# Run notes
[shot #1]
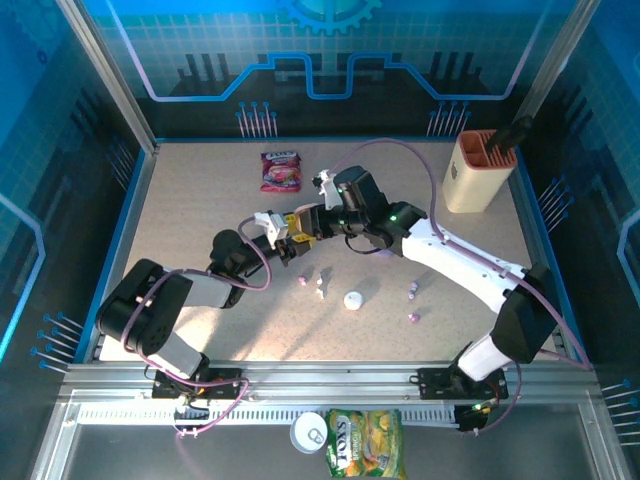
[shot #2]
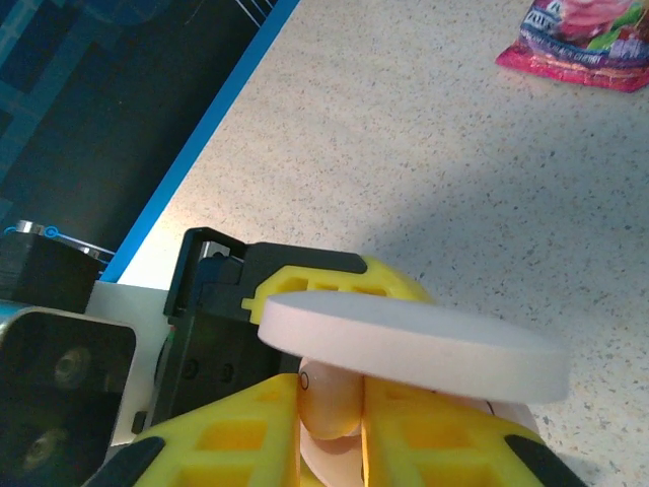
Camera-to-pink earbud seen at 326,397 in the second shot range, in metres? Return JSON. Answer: {"result_m": 0.084}
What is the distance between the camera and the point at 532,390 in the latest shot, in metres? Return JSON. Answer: {"result_m": 0.057}
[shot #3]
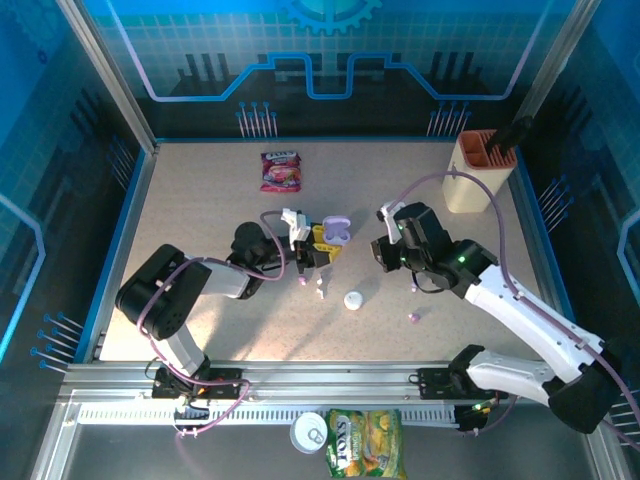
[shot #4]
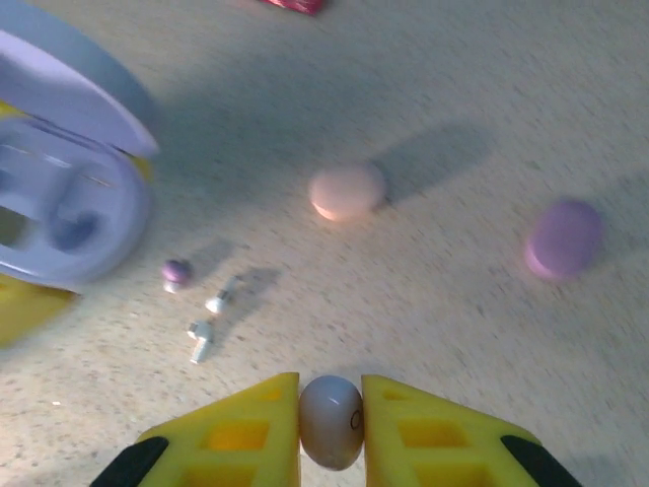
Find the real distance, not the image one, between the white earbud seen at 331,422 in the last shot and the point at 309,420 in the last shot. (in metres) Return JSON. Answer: {"result_m": 0.005}
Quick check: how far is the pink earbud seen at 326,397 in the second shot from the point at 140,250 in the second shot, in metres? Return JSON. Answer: {"result_m": 0.563}
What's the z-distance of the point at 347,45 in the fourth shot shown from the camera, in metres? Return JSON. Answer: {"result_m": 0.386}
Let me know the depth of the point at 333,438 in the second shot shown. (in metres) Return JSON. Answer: {"result_m": 0.086}
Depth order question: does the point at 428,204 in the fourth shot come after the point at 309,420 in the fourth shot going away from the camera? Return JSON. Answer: {"result": true}
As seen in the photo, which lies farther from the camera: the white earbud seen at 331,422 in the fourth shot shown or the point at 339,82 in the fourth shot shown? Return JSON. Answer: {"result": "point at 339,82 in the fourth shot shown"}
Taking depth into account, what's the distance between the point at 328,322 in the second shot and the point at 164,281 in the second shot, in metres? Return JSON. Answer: {"result_m": 0.506}
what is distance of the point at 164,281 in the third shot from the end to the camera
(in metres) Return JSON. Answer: {"result_m": 0.523}
